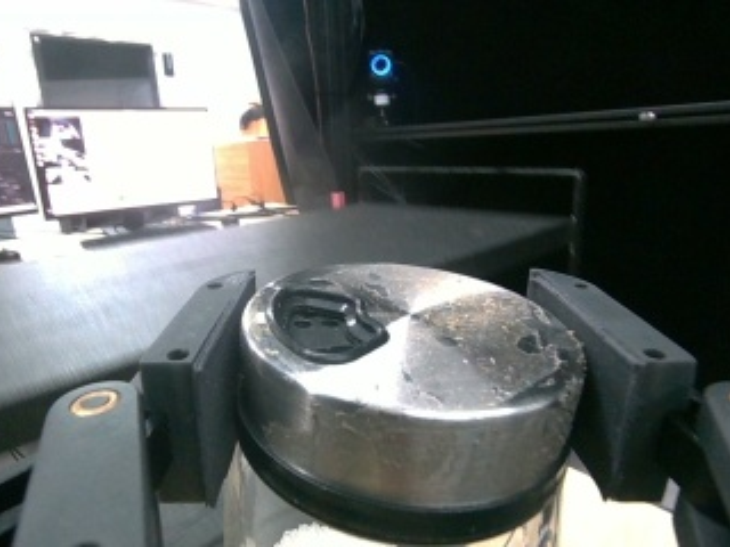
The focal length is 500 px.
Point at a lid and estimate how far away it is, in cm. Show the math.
Position in the image: (414, 370)
Endpoints: (243, 390), (575, 400)
Apparent span = sqrt((575 - 243)^2 + (400 - 390)^2) = 332 px
Physical span ≈ 5.0 cm
Depth = focal length * physical span / apparent span = 500 * 5.0 / 332 = 7.5 cm
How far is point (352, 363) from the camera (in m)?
0.072
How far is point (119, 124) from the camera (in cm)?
167.8
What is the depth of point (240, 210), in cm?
211.2
